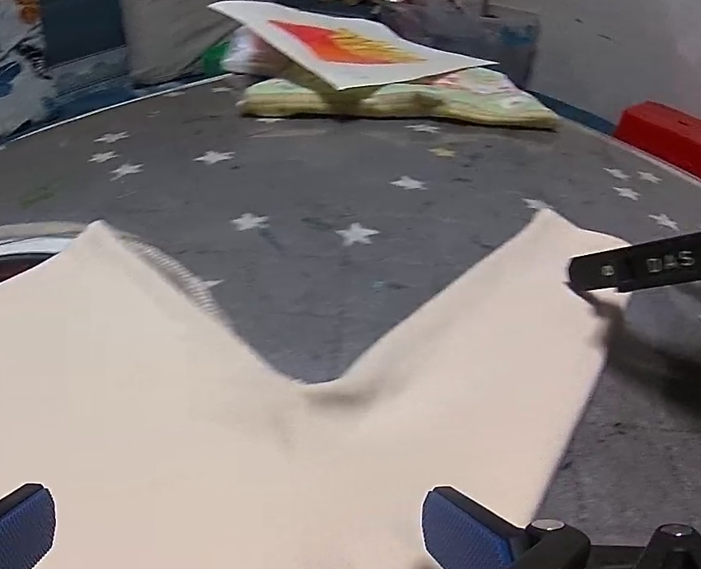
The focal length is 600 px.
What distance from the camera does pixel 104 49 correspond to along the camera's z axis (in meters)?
1.78

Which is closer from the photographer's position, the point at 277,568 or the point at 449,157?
the point at 277,568

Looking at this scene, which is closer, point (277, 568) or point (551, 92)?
point (277, 568)

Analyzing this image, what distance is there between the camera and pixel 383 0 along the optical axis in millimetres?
1702

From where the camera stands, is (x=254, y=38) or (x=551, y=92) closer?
(x=254, y=38)

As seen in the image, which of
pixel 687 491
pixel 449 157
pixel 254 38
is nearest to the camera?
pixel 687 491

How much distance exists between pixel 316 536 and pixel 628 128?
1384 mm

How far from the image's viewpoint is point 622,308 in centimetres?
31.6

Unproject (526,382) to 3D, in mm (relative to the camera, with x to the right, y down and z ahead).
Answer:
(80, 42, 257)

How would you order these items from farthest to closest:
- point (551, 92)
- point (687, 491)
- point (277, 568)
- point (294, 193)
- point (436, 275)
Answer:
point (551, 92) > point (294, 193) > point (436, 275) > point (687, 491) > point (277, 568)

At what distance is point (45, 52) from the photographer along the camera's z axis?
1.62 meters

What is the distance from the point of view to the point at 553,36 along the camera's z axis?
1618 millimetres

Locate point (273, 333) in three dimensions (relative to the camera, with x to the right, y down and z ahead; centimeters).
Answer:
(-3.7, 2.4, 28.5)

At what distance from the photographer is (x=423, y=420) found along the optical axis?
0.23m

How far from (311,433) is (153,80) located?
1.84m

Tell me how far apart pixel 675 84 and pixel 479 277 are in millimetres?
1486

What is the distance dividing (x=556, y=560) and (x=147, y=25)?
2009 mm

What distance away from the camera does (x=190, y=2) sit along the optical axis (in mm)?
1829

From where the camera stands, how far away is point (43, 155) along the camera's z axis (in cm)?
48.5

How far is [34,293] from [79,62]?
175.6 centimetres

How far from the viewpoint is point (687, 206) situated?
446 millimetres

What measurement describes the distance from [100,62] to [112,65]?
0.04m

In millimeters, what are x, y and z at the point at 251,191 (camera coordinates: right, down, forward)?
(-69, -66, 413)
